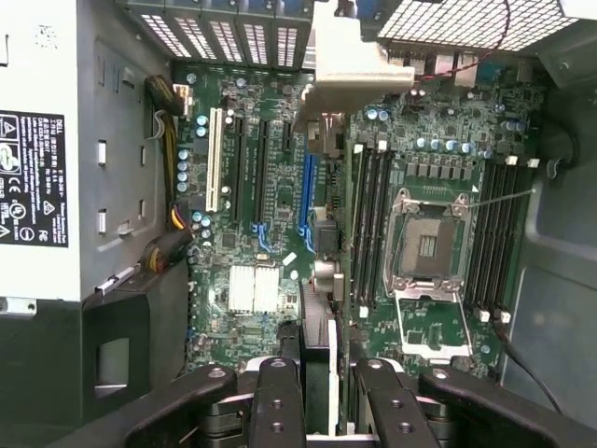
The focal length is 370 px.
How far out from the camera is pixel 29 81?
16.9cm

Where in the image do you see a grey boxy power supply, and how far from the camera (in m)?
[47,159], 0.175 m

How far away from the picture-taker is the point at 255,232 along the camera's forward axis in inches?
12.96

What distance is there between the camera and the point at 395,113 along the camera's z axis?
321 millimetres

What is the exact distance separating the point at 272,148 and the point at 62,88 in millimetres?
175

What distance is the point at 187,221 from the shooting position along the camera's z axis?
0.319 m

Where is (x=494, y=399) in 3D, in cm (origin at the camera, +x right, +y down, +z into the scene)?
(4.8, 4.2, 8.9)

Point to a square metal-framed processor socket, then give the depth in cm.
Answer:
[428,245], 34.1 cm

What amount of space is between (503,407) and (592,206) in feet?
0.863

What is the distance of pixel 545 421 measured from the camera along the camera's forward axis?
80 millimetres

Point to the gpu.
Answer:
(319,271)

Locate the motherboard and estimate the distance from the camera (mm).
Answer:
[448,131], 325 mm

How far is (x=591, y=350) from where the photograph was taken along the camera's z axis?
0.264 meters

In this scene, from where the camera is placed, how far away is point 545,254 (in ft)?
1.045

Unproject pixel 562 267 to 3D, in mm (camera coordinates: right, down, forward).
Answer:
(217, 32, 299)

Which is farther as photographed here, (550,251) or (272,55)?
(550,251)

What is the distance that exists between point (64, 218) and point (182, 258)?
12.3 cm

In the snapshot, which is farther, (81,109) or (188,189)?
(188,189)

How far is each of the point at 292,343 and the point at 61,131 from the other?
0.148 meters

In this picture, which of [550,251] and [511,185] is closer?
[550,251]

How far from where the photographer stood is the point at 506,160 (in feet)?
1.032
